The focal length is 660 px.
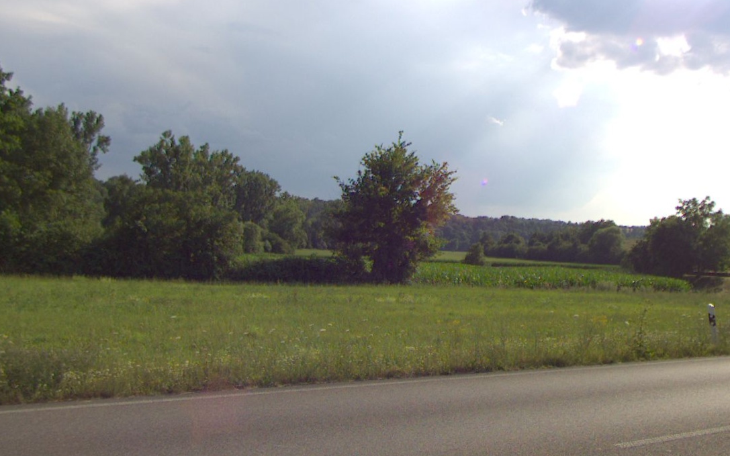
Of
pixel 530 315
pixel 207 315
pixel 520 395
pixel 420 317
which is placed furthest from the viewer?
pixel 530 315

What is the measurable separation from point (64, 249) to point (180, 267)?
20.6 feet

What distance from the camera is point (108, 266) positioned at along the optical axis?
36.7 m

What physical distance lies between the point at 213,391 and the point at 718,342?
38.8ft

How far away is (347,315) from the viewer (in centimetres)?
1625

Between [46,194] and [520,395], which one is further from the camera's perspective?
[46,194]

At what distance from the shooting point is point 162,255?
125 ft

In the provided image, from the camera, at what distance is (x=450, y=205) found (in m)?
42.4

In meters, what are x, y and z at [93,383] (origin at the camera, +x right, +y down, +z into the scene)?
(-3.21, 1.77, 7.71)

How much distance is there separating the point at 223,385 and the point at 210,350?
2.03 meters

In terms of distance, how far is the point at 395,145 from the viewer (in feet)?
138

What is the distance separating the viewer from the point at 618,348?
503 inches

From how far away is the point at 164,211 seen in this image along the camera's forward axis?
39629mm

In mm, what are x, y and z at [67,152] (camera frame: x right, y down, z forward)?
(-18074, -4364, 40673)

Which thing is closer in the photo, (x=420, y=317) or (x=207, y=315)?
(x=207, y=315)

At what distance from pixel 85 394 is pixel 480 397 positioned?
15.0 feet

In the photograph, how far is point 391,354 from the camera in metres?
10.5

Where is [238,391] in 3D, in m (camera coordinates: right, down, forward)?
(-1.54, 1.91, 7.93)

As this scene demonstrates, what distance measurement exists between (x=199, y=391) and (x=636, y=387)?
567cm

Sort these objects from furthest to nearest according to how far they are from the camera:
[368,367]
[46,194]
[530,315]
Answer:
[46,194] > [530,315] > [368,367]

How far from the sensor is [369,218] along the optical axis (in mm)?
45515

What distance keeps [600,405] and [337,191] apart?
3665 centimetres

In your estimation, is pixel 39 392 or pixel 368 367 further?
pixel 368 367
